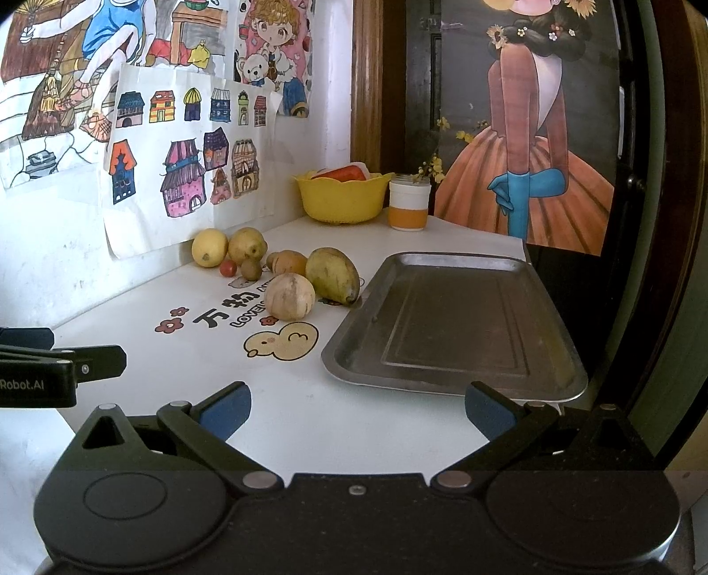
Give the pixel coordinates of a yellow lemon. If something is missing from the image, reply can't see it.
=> (209, 247)
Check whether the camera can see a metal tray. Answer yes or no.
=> Yes.
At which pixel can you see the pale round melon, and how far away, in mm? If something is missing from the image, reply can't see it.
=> (290, 297), 310 mm
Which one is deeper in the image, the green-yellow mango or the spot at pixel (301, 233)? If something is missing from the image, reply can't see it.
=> The spot at pixel (301, 233).
